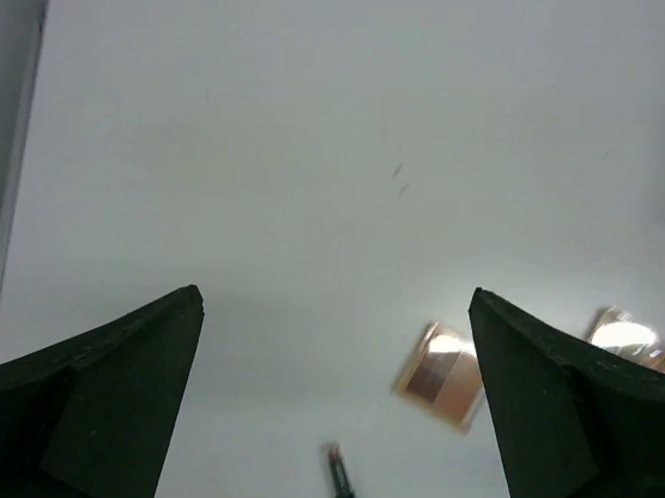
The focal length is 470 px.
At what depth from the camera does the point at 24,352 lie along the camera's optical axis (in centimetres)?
42.0

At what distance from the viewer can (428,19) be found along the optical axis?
440 millimetres

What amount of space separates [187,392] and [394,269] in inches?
8.04

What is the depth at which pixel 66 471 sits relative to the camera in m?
0.09

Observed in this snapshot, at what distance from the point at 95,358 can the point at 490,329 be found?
0.10 meters

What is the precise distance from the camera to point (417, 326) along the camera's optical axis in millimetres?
398

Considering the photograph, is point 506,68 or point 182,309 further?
point 506,68

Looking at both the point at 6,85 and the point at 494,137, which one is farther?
the point at 6,85

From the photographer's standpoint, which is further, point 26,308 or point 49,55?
point 49,55

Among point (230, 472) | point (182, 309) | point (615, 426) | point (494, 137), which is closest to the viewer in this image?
point (615, 426)

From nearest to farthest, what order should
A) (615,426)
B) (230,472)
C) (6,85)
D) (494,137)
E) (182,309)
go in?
(615,426) → (182,309) → (230,472) → (494,137) → (6,85)

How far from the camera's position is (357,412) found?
1.283 feet

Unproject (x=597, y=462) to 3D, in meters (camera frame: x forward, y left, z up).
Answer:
(0.069, -0.040, -0.033)

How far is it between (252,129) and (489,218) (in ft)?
0.75

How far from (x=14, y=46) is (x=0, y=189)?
0.17 m

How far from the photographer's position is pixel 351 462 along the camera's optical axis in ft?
1.26

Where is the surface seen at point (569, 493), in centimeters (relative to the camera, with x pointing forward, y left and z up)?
(7.9, -4.1, -4.2)

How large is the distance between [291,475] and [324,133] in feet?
0.97

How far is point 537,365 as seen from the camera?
9.3cm

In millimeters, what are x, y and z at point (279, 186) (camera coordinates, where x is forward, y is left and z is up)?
(425, 47, 57)

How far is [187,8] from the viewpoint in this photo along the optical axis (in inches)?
18.06

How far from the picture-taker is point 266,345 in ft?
1.33

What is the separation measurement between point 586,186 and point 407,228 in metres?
0.17
